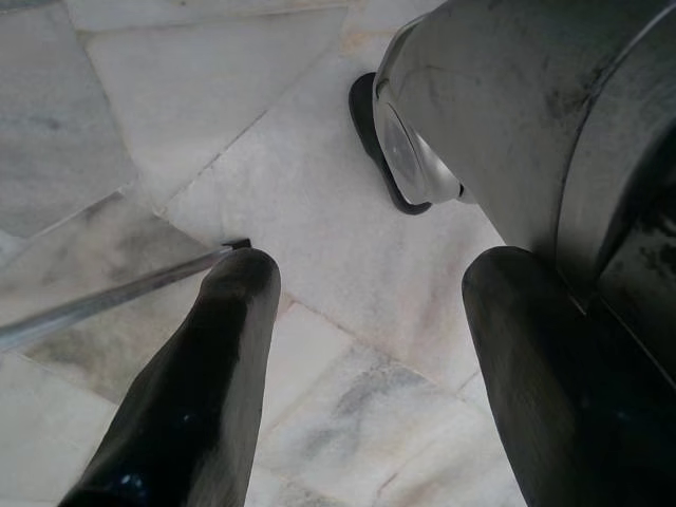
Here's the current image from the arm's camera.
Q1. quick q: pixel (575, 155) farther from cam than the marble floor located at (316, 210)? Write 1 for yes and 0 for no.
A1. 0

